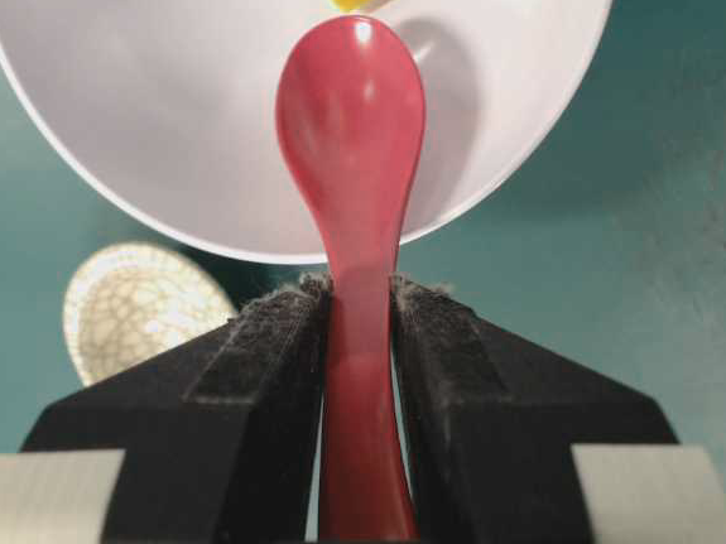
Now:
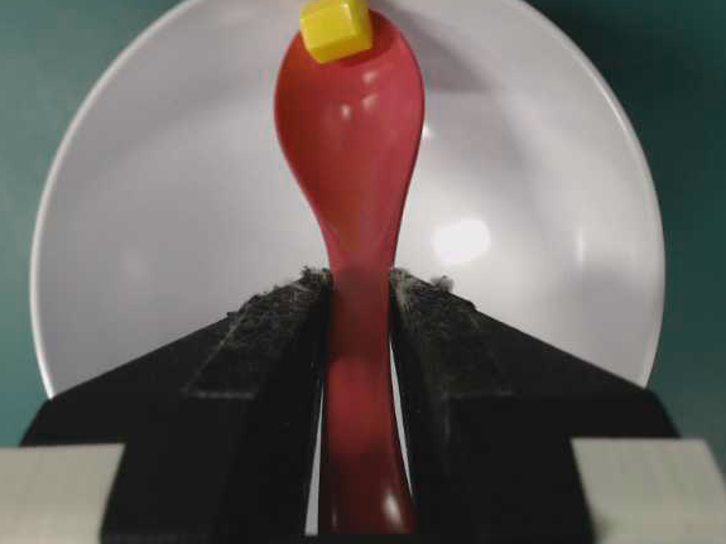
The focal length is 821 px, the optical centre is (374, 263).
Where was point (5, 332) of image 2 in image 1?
out of view
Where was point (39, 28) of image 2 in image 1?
out of view
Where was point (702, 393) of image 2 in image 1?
out of view
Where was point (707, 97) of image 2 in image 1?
out of view
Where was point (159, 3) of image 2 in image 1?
out of view
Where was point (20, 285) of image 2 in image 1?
out of view
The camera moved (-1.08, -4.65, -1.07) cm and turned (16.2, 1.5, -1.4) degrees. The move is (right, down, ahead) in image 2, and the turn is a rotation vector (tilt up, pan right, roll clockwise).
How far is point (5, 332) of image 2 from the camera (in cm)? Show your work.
Same point in image 1: out of view, so can't triangulate
Estimated depth ≈ 29.2 cm
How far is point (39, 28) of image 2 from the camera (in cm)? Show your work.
Same point in image 1: out of view, so can't triangulate
Estimated depth ≈ 27.8 cm
